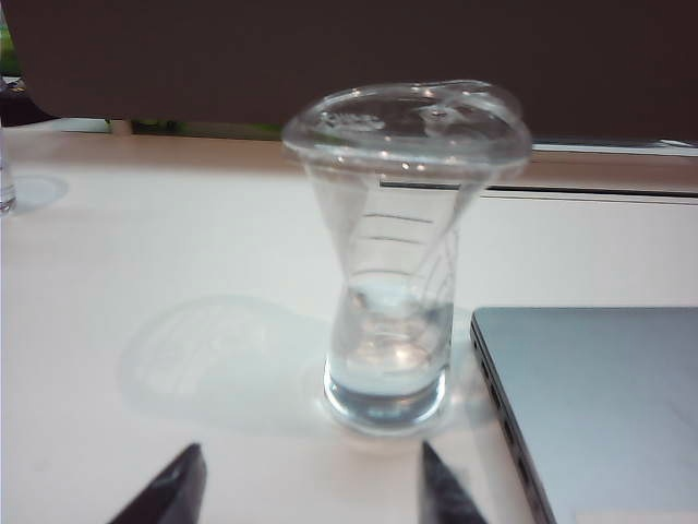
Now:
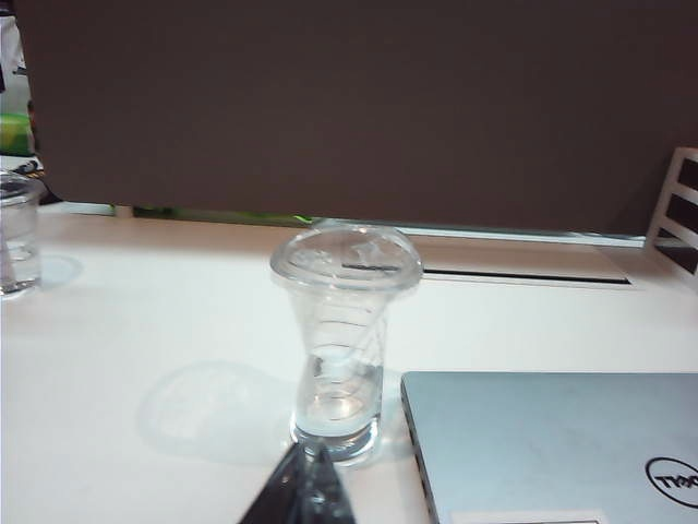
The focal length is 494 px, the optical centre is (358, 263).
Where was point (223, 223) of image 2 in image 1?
[235, 139]
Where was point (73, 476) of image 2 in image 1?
[26, 450]
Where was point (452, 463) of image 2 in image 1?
[563, 436]
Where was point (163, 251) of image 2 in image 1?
[164, 170]
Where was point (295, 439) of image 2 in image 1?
[331, 398]
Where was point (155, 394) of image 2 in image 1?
[145, 337]
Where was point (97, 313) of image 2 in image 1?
[80, 239]
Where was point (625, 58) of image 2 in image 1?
out of view
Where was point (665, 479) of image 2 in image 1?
out of view
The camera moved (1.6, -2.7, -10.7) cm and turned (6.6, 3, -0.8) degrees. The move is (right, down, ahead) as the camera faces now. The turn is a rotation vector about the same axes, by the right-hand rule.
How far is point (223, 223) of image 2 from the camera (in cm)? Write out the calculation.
Match in image 1: (235, 139)
Lens distortion: small
Without the rotation = (235, 139) rotated by (-6.6, -3, 0.8) degrees = (212, 195)
Disparity in y = 195 − 223 = -28 px
Pixels from centre = 195 − 263 = -68 px
Depth = (focal length × move down − pixels from centre × move ahead) ÷ disparity = (494 × (-2.7) − (-68) × (-10.7)) ÷ (-28) = (-1333.8 − 727.6) ÷ (-28) = -2061.4 ÷ (-28) = 73.6 cm
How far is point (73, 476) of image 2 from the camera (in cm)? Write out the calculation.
Match in image 1: (26, 450)
Lens distortion: small
Without the rotation = (26, 450) rotated by (-6.6, -3, 0.8) degrees = (-36, 522)
Disparity in x = -36 − 73 = -109 px
Pixels from centre = -36 − 358 = -394 px
Depth = (focal length × move right − pixels from centre × move ahead) ÷ disparity = (494 × 1.6 − (-394) × (-10.7)) ÷ (-109) = (790.4 − 4215.8) ÷ (-109) = -3425.4 ÷ (-109) = 31.4 cm
